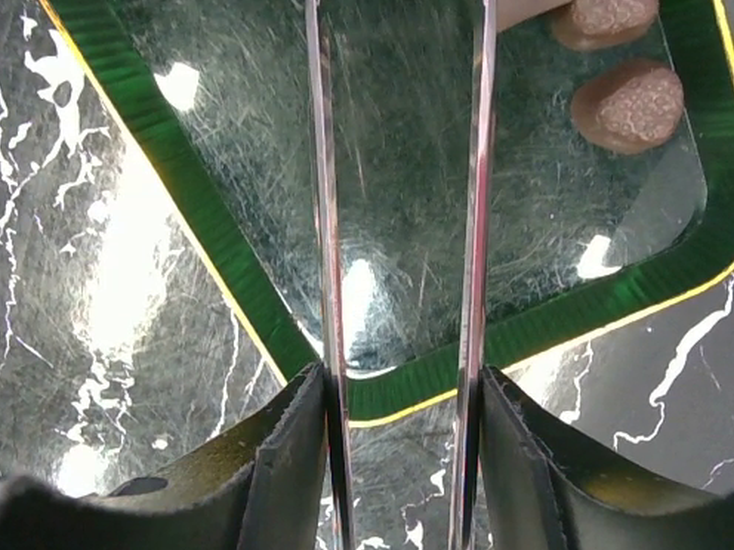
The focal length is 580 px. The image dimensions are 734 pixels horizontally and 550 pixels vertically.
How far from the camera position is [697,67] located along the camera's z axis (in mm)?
184

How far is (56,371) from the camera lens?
0.811 feet

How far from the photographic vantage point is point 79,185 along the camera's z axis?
0.723ft

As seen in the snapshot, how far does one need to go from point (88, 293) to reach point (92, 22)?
0.329ft

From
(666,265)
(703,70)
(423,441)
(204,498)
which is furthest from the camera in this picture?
(423,441)

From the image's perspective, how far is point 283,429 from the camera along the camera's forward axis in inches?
3.87

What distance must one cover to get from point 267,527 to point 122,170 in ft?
0.563

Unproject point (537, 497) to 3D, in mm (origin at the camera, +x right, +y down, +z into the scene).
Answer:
(23, 30, 75)

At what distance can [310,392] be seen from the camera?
12.1 centimetres

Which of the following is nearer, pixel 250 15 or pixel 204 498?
pixel 204 498

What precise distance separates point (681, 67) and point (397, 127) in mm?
98

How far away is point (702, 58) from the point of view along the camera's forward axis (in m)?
0.180

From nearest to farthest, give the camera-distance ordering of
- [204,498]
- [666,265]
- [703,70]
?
1. [204,498]
2. [703,70]
3. [666,265]

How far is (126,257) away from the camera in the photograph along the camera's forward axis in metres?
0.229

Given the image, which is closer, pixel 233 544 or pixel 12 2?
pixel 233 544

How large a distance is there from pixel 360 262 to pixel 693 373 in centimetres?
14.8

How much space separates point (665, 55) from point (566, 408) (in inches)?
5.61

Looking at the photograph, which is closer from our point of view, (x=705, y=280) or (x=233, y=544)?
(x=233, y=544)

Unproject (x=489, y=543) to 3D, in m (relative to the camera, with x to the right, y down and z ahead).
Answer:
(0.058, 0.129, 0.268)

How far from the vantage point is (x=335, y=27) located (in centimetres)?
19.5

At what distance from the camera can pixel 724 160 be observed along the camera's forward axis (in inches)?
7.57

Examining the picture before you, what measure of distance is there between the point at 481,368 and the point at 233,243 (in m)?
0.114

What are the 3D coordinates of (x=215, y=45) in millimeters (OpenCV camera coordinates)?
(-50, -76, 199)
